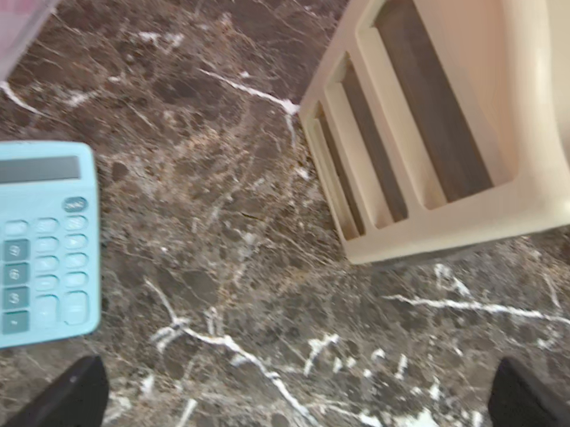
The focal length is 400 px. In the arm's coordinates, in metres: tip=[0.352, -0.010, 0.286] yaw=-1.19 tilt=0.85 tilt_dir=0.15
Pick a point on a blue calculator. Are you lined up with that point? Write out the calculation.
Blue calculator: pixel (12, 245)
Spot straight below the gripper: (216, 329)
Gap right in the picture ~ -0.162 m
Gap up in the picture ~ 0.060 m
Picture right, in the arm's axes = (cos(yaw), sin(yaw)) = (cos(-1.19), sin(-1.19)) = (0.372, -0.928)
Picture up, in the arm's axes = (-sin(yaw), cos(yaw)) = (0.928, 0.372)
Move = gap right * picture right + gap up * picture up = -0.162 * (0.372, -0.928) + 0.060 * (0.928, 0.372) = (-0.005, 0.173) m
New position = tip + move = (0.352, -0.010) + (-0.005, 0.173) = (0.347, 0.163) m
Length of the move = sqrt((-0.005)**2 + 0.173**2) = 0.173 m
Lined up (within 0.02 m)? 0.173 >= 0.02, so no
